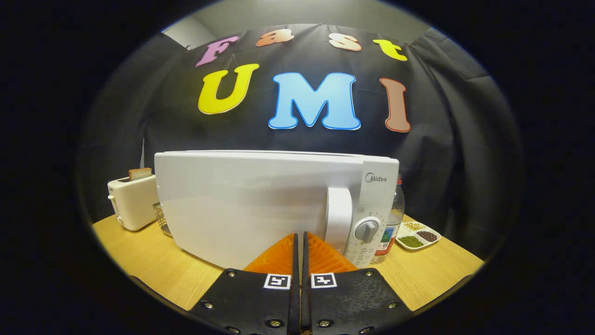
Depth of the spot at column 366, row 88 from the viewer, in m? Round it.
0.50 m
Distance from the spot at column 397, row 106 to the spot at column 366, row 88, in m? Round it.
0.16 m
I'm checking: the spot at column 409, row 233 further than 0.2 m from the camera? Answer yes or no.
Yes
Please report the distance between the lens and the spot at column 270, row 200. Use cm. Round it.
15 cm
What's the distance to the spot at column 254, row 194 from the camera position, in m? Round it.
0.15 m
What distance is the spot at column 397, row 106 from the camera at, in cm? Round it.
50 cm
